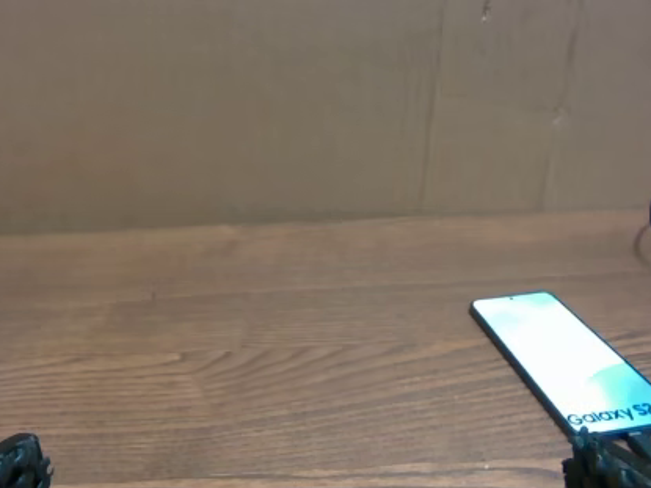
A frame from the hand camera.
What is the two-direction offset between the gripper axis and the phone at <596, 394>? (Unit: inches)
The alignment correction needed for the phone at <596, 394> in the end effector's frame is 7.9 in right and 5.5 in down.
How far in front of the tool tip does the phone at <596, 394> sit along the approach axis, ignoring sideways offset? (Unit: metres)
0.197 m forward.
